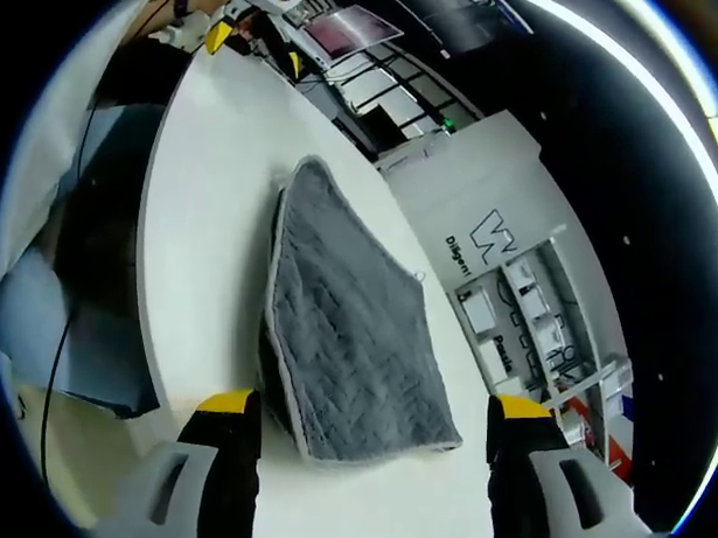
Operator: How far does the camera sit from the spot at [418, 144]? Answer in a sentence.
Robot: The spot at [418, 144] has a depth from the camera of 252.3 cm.
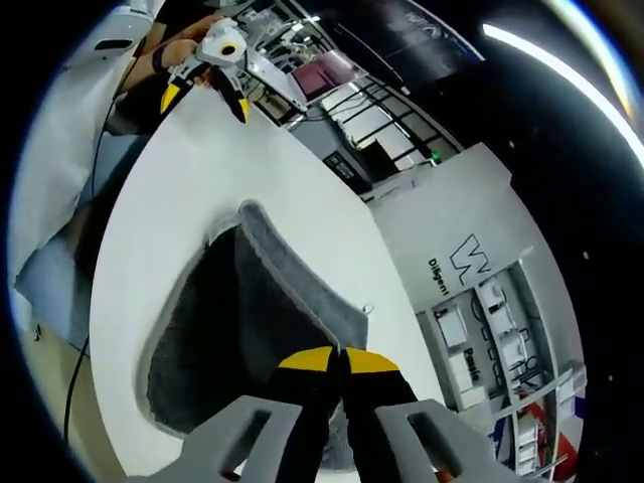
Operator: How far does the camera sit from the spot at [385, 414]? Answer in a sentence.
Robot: The spot at [385, 414] has a depth from the camera of 5.3 cm.
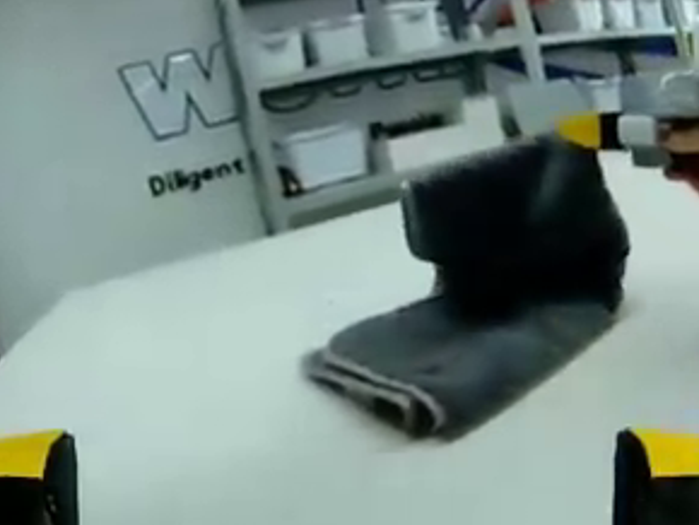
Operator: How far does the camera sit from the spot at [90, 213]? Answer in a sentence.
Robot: The spot at [90, 213] has a depth from the camera of 245.1 cm.
